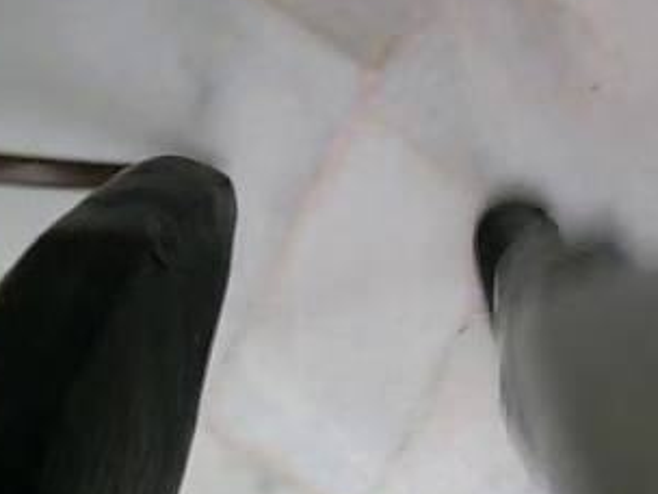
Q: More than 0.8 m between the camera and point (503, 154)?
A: Nope.
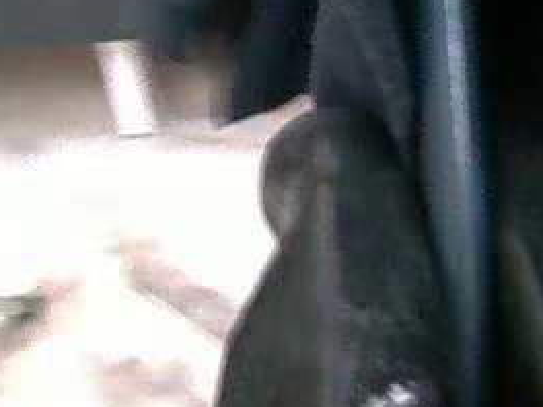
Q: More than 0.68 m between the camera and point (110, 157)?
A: Yep.
